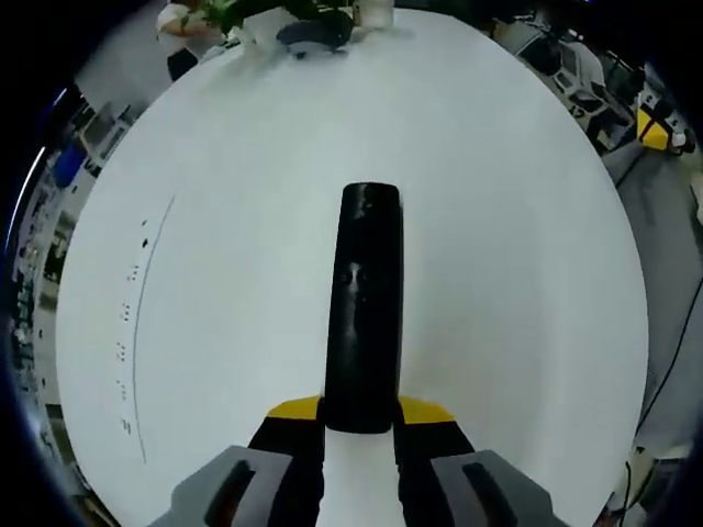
Point (341,159) appears at a camera distance of 17.2 cm.
Point (341,159) and point (303,381) are 16.9 cm apart.
The estimated depth of point (193,189) from the camera is 17.7 cm.
From the viewpoint of this photo, point (345,231) is 13.2 cm away.
The estimated depth of point (527,372) from the camera is 12.4 cm.
In this image, the depth of point (266,379) is roughly 13.1 cm.
The Euclidean distance from point (508,283) to point (527,372) measures 6.6 cm.
